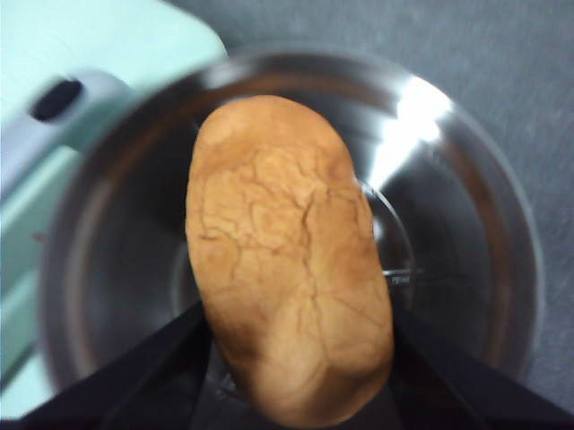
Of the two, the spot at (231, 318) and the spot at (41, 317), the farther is the spot at (41, 317).
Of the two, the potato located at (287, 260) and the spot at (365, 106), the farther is the spot at (365, 106).
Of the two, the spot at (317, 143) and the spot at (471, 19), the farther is the spot at (471, 19).
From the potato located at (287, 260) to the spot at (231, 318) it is 20 mm.
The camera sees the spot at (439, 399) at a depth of 80 mm.
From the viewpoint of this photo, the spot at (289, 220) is 98 mm away.
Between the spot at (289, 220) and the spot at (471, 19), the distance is 316 mm.
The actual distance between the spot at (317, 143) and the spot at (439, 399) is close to 66 mm.
